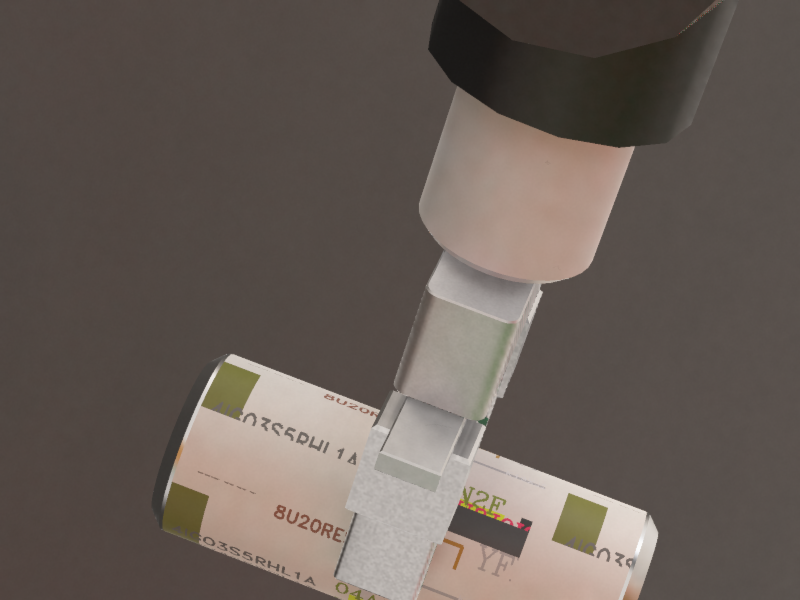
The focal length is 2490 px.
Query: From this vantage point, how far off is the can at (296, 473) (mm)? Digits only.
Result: 672
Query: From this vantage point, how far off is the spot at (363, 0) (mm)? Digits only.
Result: 826
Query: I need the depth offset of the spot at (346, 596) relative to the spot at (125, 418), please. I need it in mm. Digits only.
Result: -107
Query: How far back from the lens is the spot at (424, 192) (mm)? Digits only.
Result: 639
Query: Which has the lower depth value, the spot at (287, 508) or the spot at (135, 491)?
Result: spot at (287, 508)
